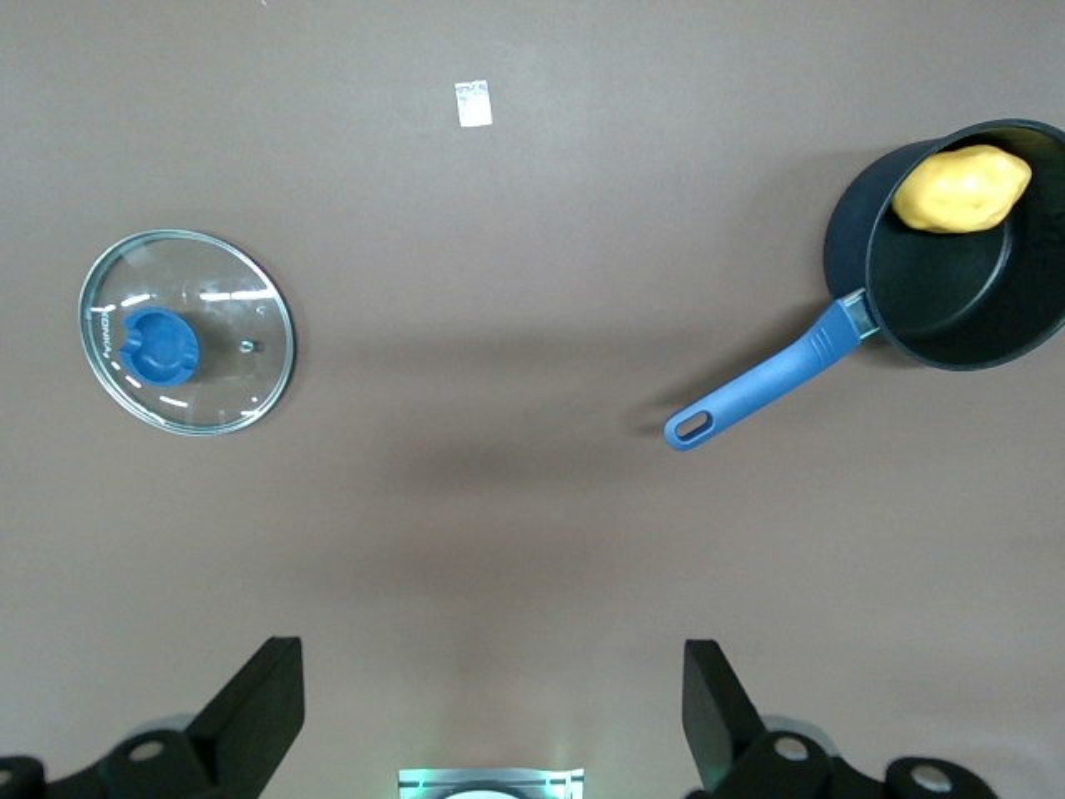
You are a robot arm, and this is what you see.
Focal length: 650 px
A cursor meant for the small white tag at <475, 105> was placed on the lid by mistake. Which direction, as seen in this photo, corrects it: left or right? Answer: Right.
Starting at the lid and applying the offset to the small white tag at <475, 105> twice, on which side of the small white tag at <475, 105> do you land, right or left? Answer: Right.
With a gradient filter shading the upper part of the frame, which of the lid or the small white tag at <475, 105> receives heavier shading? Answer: The small white tag.
